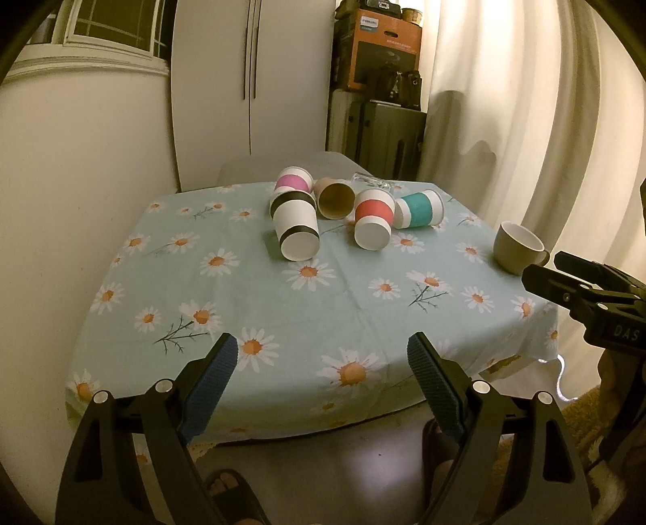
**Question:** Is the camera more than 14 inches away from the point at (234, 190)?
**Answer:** Yep.

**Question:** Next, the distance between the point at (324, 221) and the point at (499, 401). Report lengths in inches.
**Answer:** 16.0 inches.

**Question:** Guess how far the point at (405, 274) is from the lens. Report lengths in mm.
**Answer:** 344 millimetres.

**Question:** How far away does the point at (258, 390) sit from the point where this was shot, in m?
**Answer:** 0.203 metres.

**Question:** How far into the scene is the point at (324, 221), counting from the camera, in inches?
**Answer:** 17.4 inches.

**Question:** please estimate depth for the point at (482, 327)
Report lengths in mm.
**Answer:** 271 millimetres.

